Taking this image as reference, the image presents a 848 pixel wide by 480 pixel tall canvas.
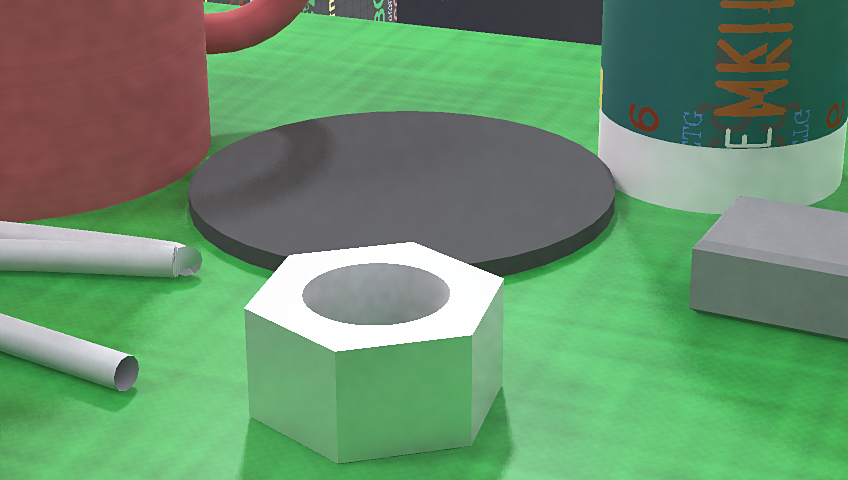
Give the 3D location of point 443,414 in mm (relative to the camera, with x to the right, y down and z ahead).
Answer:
(3, 28, 288)

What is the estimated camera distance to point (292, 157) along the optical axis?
40.4 cm

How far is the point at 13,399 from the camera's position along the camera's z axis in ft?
1.010

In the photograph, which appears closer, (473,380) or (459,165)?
(473,380)

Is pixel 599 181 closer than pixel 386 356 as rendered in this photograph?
No

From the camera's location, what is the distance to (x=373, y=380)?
283 mm

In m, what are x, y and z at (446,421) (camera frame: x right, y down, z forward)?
(0.004, 0.029, 0.289)

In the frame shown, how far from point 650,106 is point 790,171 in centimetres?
3.3

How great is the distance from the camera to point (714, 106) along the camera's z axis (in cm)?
37.3

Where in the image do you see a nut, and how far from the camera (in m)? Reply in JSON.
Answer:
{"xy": [375, 368], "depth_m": 0.282}

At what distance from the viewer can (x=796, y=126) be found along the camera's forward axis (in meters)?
0.377

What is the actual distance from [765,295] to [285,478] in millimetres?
100

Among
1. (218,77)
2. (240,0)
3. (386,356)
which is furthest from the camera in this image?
(240,0)

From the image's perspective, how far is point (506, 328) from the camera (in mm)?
332

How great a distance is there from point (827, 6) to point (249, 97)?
154mm

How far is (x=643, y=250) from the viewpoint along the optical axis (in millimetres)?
365

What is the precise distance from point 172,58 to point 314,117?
5.7 centimetres

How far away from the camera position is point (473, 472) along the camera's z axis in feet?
0.934
